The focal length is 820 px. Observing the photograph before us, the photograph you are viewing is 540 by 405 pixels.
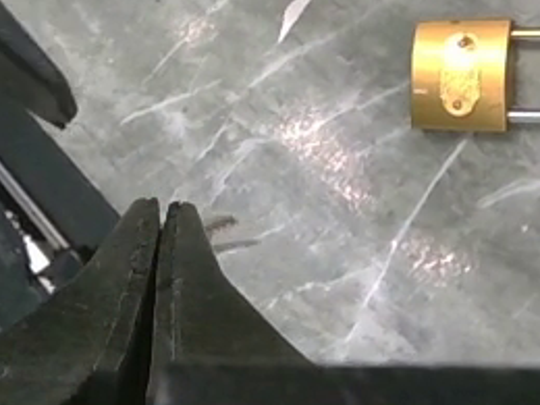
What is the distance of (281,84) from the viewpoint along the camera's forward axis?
313 mm

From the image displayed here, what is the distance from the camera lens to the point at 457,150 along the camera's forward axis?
0.28 meters

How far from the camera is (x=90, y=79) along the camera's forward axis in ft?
1.17

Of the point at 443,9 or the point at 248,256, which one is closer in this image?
the point at 443,9

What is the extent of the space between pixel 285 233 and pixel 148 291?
0.21 meters

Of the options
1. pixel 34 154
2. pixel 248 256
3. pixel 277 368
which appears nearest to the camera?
pixel 277 368

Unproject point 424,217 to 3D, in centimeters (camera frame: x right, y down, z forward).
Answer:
(5.3, 0.4, 28.9)

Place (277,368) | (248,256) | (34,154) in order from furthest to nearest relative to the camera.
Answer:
1. (34,154)
2. (248,256)
3. (277,368)

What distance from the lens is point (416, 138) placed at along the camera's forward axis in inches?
11.40

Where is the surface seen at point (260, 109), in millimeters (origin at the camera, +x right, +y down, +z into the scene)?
(-4, -37, 317)

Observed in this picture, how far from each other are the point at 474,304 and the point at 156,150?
140 mm

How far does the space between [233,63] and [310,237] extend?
0.247 feet

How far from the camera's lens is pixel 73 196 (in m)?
0.37

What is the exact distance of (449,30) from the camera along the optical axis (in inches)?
10.65

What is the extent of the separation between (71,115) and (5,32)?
0.02m

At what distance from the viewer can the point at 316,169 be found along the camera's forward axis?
30.8 centimetres

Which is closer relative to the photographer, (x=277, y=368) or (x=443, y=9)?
(x=277, y=368)

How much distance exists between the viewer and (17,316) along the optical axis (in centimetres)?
37.7

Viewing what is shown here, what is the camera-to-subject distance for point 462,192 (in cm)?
28.3

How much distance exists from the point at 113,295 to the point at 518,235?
203 millimetres

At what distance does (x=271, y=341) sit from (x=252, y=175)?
23.6 cm

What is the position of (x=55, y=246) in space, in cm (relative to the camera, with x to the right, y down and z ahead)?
(-10.0, 2.0, 37.6)
